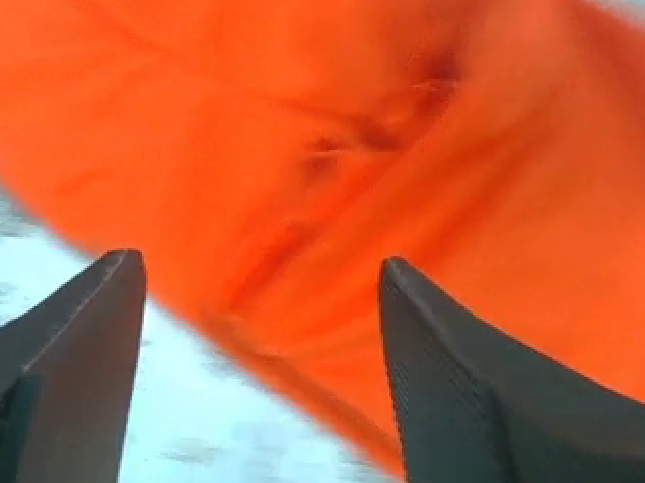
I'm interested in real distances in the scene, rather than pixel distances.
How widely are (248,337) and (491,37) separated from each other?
156 mm

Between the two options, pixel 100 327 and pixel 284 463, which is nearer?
pixel 100 327

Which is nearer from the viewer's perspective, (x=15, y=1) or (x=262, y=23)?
(x=15, y=1)

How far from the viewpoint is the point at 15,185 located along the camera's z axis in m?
0.280

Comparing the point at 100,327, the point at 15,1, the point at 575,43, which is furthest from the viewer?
the point at 575,43

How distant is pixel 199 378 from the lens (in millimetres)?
295

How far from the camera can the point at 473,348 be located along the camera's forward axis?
99 mm

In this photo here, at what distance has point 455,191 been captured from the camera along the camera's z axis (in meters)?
0.308

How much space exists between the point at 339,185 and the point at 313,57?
52mm

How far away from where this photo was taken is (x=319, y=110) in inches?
11.94

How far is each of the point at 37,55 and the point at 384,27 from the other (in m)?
0.136

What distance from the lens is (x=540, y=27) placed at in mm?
329

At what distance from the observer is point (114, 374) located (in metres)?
0.123

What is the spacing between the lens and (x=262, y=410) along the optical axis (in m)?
0.297

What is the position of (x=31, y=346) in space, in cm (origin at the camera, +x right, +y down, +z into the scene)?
(-3.5, 1.3, 9.5)

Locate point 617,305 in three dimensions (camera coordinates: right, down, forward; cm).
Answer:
(11.1, 2.4, 31.3)

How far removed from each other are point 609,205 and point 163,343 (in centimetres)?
18.1

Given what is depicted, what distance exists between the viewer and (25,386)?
0.272 feet

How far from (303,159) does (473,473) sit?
224 millimetres

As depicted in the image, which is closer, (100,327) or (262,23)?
(100,327)

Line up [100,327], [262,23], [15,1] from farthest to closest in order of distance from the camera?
[262,23], [15,1], [100,327]

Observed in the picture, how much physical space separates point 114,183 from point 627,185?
0.661 feet

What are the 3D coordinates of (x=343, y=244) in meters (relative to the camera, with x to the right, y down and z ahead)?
(0.007, 0.001, 0.299)
